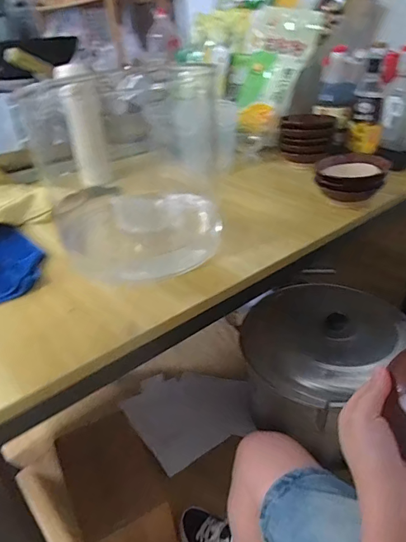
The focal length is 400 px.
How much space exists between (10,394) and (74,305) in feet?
0.451

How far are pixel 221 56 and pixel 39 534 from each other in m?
1.186

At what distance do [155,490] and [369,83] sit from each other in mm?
1034

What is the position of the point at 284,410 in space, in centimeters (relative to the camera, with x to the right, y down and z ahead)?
(20.5, 35.1, 98.8)

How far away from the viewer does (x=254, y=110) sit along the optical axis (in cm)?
92.5

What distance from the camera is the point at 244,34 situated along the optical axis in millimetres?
1000

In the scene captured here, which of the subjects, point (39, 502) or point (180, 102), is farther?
point (39, 502)

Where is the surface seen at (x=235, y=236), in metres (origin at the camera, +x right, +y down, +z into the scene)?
(0.051, -0.053, 0.627)

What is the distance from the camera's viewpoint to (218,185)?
31.42 inches

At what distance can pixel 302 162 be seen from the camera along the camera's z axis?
84.1cm

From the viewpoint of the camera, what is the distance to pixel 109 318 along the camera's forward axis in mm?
466

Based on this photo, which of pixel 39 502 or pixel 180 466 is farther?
pixel 180 466

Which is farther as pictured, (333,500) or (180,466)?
(180,466)

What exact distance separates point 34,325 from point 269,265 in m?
0.302

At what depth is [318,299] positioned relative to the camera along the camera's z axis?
1.062m

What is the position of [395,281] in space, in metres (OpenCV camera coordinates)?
(0.564, 0.031, 1.155)

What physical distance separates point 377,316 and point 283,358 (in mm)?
293

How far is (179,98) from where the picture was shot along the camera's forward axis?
0.816 metres

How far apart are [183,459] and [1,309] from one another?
74.7 centimetres

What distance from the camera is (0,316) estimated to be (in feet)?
1.601

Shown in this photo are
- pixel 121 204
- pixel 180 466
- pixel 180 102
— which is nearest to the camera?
pixel 121 204

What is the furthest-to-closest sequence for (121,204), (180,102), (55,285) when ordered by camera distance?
(180,102)
(121,204)
(55,285)

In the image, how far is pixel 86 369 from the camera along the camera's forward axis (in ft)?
1.346
